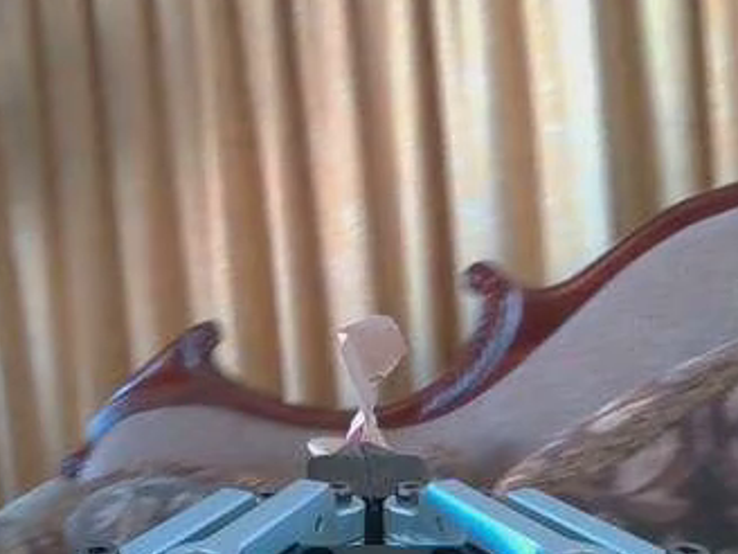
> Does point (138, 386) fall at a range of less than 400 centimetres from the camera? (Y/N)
Y
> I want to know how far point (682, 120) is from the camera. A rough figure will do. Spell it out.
two hundred five centimetres
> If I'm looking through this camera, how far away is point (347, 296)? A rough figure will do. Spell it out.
two hundred twenty-one centimetres
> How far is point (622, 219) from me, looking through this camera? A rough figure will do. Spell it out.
two hundred two centimetres
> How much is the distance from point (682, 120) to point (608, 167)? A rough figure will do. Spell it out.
twenty-two centimetres
